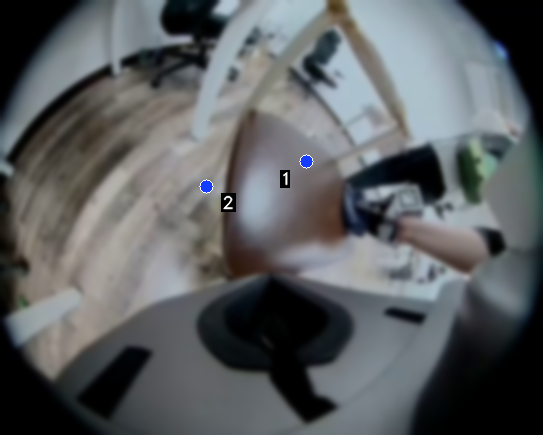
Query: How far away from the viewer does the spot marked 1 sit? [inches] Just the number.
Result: 11
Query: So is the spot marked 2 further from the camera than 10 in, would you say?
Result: yes
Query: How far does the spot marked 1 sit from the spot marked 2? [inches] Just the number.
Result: 18
